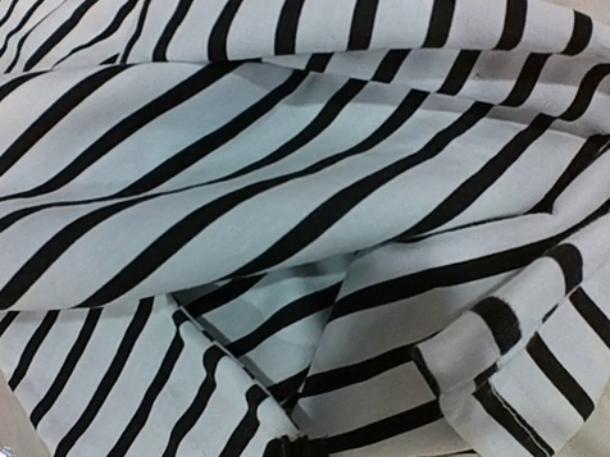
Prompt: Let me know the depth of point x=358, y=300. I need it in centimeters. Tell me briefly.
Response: I'd say 11.4 cm.

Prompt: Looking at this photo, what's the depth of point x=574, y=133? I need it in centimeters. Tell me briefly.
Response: It's roughly 11.3 cm from the lens.

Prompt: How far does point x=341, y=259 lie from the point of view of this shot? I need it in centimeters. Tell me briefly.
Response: Somewhere near 12.6 cm.

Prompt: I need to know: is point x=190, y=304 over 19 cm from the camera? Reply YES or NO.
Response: NO.

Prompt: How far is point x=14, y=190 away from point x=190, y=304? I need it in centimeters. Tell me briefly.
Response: ~6.9 cm

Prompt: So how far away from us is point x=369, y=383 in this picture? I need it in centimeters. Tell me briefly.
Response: Looks like 11.2 cm.

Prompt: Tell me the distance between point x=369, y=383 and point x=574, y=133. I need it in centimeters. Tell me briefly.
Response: 9.5 cm or so.

